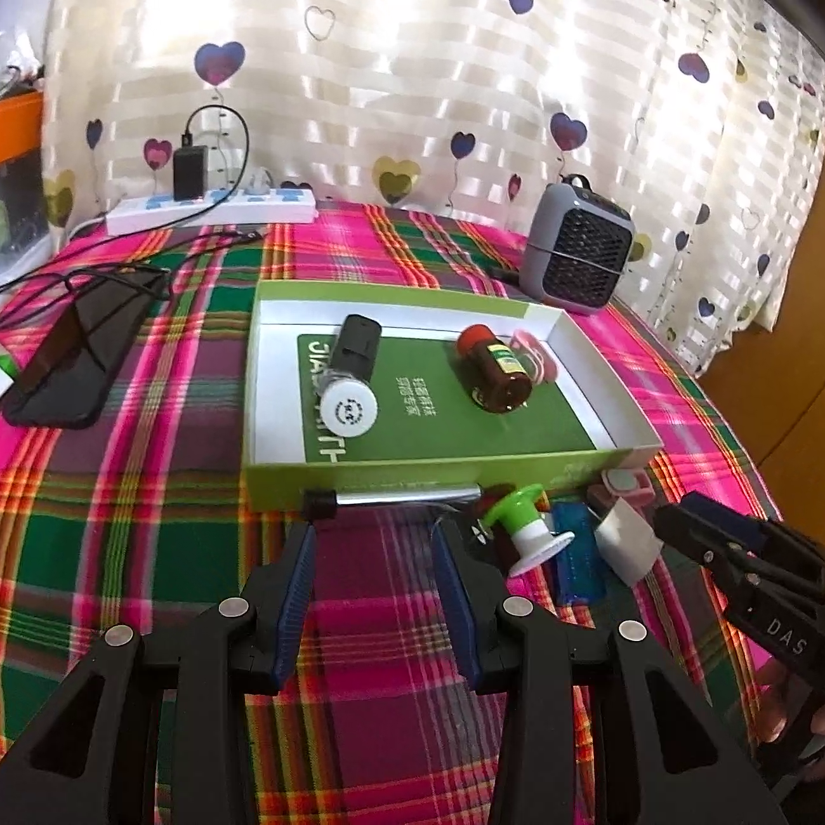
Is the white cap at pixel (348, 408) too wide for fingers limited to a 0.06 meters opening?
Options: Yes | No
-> No
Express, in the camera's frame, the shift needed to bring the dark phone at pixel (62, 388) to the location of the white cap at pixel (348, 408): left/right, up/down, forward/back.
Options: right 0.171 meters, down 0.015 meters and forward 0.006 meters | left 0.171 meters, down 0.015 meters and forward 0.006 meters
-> right 0.171 meters, down 0.015 meters and forward 0.006 meters
